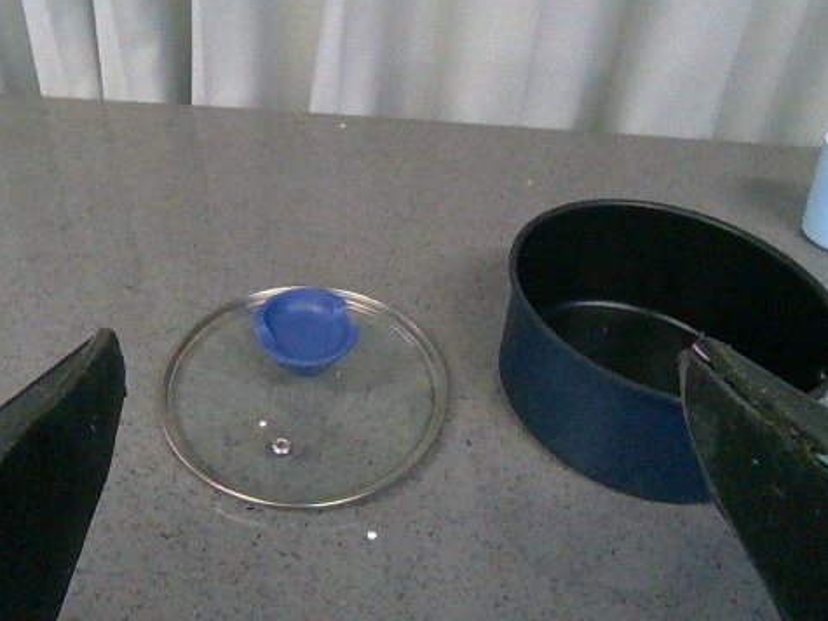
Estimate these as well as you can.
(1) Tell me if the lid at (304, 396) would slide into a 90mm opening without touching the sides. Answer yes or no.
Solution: No
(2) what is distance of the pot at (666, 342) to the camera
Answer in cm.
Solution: Approx. 45.0cm
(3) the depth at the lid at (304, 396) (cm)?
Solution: Approx. 41.2cm
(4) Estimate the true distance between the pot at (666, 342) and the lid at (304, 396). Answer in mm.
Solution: Approx. 239mm
